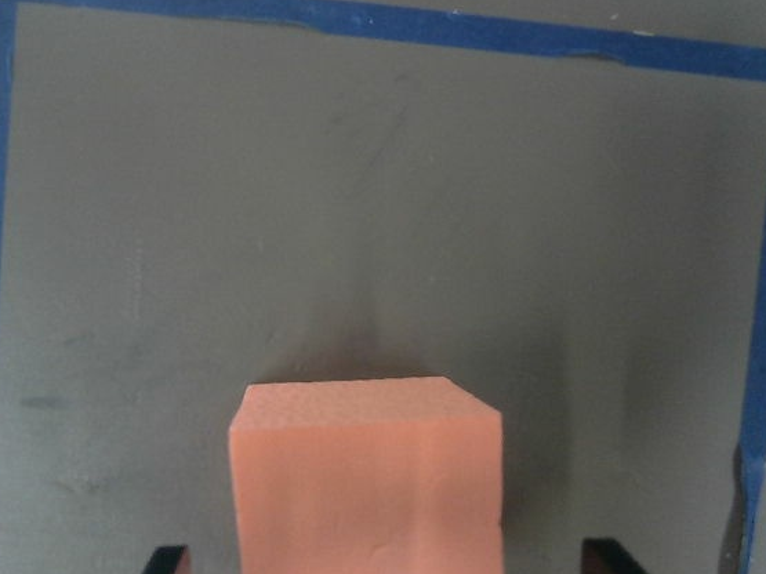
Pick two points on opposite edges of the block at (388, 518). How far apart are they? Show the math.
True span ≈ 5.6 cm
Edge pixels: (236, 524), (501, 514)
Span in pixels = √((501 − 236)² + (524 − 514)²) = 265 px
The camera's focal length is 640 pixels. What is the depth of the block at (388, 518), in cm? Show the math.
Depth = focal length × true span ÷ span in pixels = 640 × 5.6 ÷ 265 = 13.5 cm
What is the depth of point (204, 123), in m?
0.184
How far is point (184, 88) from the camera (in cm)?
18.3
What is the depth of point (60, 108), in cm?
18.2
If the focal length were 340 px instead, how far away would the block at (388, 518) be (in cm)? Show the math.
Depth = focal length × true span ÷ span in pixels = 340 × 5.6 ÷ 265 = 7.2 cm
